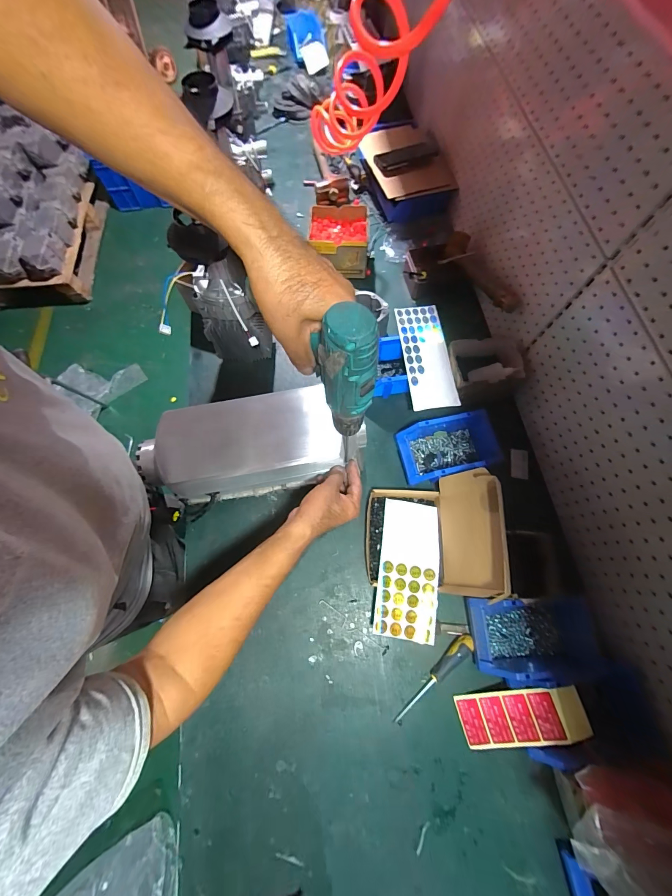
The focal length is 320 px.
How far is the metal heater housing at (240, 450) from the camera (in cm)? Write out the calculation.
Edge pixels: (136, 466), (336, 431)
Physical size parallel to the image plane ≈ 35.9 cm
Apparent size = √((336 − 136)² + (466 − 431)²) = 203 px
Distance from the camera = focal length × physical size ÷ apparent size = 320 × 35.9 ÷ 203 = 56.6 cm
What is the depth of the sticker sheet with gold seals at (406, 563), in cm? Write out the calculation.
Edge pixels: (415, 502), (401, 639)
Physical size parallel to the image plane ≈ 25.5 cm
Apparent size = √((415 − 401)² + (639 − 502)²) = 138 px
Distance from the camera = focal length × physical size ÷ apparent size = 320 × 25.5 ÷ 138 = 59.1 cm
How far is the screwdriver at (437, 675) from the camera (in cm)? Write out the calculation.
Edge pixels: (393, 719), (473, 644)
Physical size parallel to the image plane ≈ 19.0 cm
Apparent size = √((473 − 393)² + (719 − 644)²) = 110 px
Distance from the camera = focal length × physical size ÷ apparent size = 320 × 19.0 ÷ 110 = 55.3 cm
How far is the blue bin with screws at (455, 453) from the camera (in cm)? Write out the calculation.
Edge pixels: (400, 460), (494, 433)
Physical size parallel to the image plane ≈ 20.3 cm
Apparent size = √((494 − 400)² + (460 − 433)²) = 98 px
Distance from the camera = focal length × physical size ÷ apparent size = 320 × 20.3 ÷ 98 = 66.3 cm
